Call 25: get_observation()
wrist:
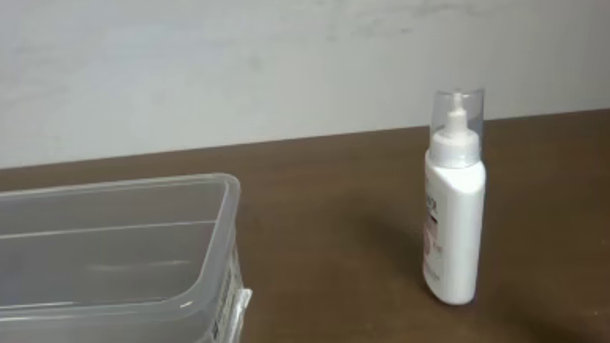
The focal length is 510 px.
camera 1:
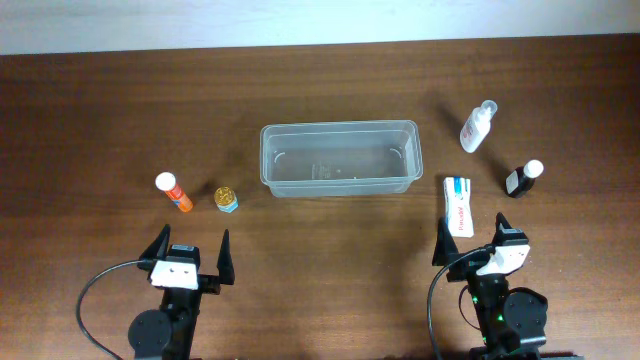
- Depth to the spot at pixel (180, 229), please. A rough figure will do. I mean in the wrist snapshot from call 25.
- Roughly 37 cm.
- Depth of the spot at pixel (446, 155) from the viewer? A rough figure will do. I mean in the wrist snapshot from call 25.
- Roughly 31 cm.
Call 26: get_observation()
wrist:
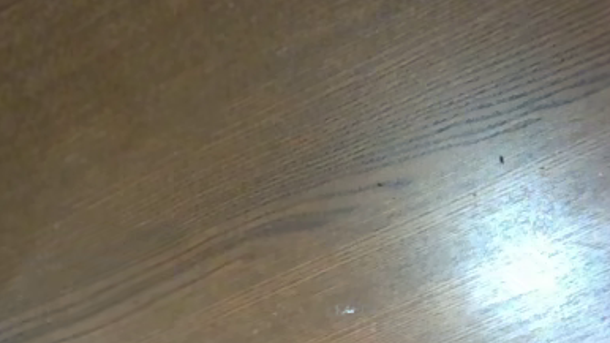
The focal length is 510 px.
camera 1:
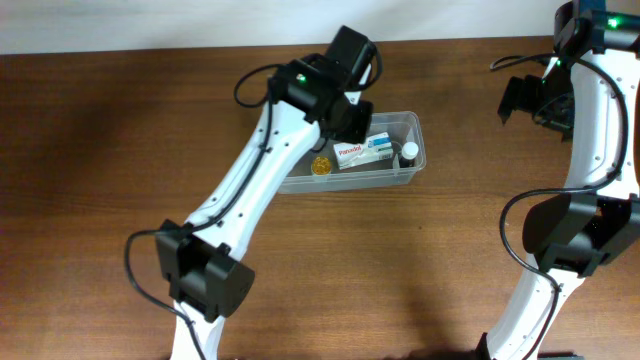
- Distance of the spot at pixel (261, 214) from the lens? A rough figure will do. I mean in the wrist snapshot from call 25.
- Roughly 48 cm.
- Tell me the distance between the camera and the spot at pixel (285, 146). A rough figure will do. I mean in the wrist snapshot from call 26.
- Roughly 27 cm.
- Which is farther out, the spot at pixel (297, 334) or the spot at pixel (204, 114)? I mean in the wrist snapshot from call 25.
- The spot at pixel (204, 114).
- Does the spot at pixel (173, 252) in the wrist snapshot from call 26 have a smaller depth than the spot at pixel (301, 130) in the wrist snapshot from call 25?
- Yes.
